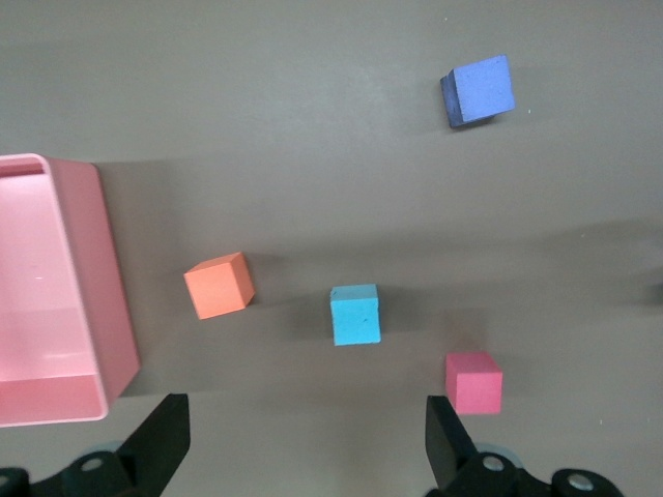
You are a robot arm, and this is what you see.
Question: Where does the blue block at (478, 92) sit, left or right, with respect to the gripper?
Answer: right

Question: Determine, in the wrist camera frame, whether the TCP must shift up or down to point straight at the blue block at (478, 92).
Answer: up

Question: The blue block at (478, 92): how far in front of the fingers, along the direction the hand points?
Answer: about 29.4 centimeters

